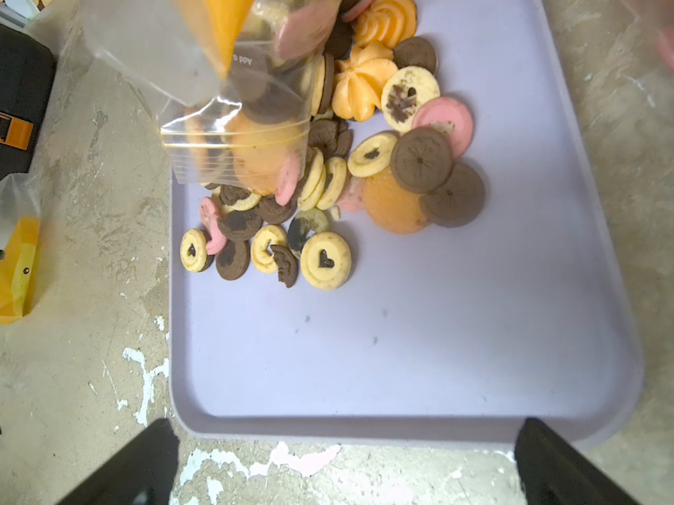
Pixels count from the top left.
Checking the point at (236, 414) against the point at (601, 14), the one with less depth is the point at (601, 14).
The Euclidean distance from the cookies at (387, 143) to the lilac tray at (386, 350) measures 4.0 inches.
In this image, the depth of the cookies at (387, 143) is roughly 7.3 inches.
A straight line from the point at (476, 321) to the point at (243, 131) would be 5.3 inches long.
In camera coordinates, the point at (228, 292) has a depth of 9.9 inches.
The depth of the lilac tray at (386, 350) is 7.2 inches.
